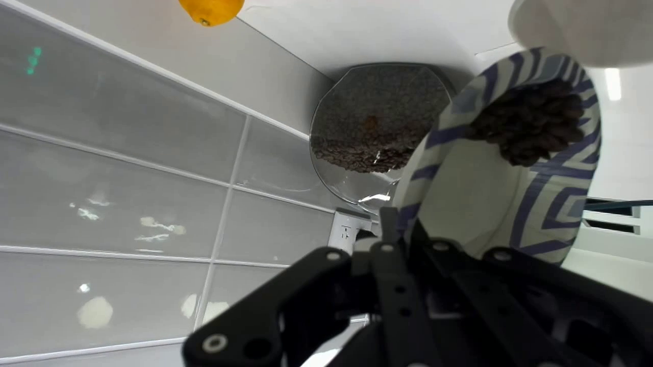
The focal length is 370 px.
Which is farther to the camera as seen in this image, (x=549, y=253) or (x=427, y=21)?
(x=427, y=21)

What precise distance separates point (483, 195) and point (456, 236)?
2.4 cm

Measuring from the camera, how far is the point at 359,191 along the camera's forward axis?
0.513 m

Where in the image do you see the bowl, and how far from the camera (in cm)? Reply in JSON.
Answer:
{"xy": [480, 178], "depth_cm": 18.1}

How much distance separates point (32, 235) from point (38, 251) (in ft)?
0.055

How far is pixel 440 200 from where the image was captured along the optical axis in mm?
176

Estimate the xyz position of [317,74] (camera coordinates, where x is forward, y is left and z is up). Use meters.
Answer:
(0.571, 0.018, 0.169)

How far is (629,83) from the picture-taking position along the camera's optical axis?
16.03 inches

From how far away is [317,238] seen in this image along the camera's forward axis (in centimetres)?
63.7

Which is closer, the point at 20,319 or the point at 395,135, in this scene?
the point at 20,319

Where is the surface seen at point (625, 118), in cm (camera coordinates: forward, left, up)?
(49.4, -39.0, 8.9)

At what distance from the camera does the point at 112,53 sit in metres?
0.372

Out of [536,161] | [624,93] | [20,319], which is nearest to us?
[536,161]

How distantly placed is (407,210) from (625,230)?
1798mm

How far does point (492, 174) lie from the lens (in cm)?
18.3

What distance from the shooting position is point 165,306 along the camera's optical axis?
1.479ft

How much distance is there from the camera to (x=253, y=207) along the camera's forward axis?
530 mm

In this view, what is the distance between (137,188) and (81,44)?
150 mm
